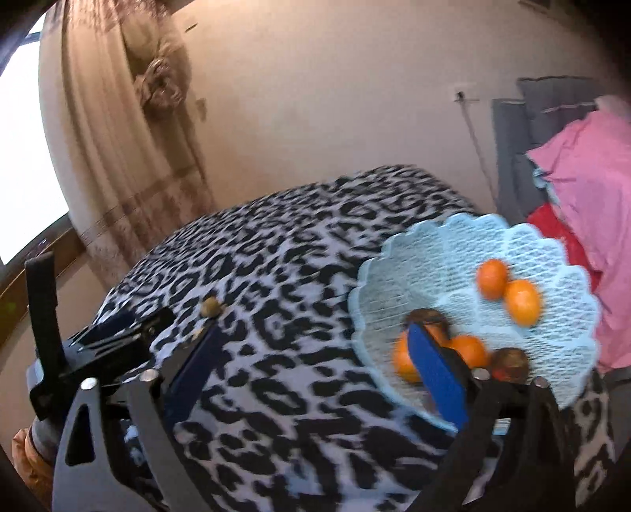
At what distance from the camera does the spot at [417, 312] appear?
185 millimeters
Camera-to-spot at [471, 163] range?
1052 millimeters
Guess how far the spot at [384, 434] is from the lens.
135 millimeters
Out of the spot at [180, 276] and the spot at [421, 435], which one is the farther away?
the spot at [180, 276]
